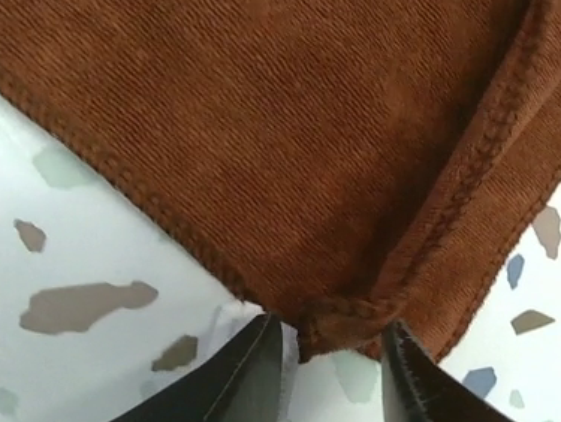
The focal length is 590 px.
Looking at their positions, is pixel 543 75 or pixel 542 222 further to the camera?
pixel 542 222

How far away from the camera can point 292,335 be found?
0.545ft

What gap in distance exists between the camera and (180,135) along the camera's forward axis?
0.148 metres

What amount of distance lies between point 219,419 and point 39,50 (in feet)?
0.317

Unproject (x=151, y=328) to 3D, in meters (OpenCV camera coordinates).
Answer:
(-0.033, 0.031, 0.156)

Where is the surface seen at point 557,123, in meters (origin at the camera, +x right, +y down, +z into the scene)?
(0.090, -0.029, 0.180)

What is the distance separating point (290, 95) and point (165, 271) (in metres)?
0.056

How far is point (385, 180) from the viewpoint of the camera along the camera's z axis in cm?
16.7

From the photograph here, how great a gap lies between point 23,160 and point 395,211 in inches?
3.82

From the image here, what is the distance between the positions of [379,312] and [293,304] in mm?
24

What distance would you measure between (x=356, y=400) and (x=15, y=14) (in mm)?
134

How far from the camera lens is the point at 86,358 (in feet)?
0.498

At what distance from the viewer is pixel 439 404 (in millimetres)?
86

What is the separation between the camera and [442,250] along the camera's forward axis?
0.166 metres

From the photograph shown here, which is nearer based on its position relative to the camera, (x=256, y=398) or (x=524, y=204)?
(x=256, y=398)

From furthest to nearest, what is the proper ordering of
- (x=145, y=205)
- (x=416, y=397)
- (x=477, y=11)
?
1. (x=477, y=11)
2. (x=145, y=205)
3. (x=416, y=397)

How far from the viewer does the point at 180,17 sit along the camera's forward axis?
0.481 feet

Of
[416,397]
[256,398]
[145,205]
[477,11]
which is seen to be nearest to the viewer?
[416,397]

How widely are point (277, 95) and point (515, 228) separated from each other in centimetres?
8.8

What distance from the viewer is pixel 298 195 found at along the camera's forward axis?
0.522 feet

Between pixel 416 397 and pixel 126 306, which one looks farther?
pixel 126 306

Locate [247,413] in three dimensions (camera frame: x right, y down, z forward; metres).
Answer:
(-0.006, 0.036, 0.104)

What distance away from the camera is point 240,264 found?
0.158 m
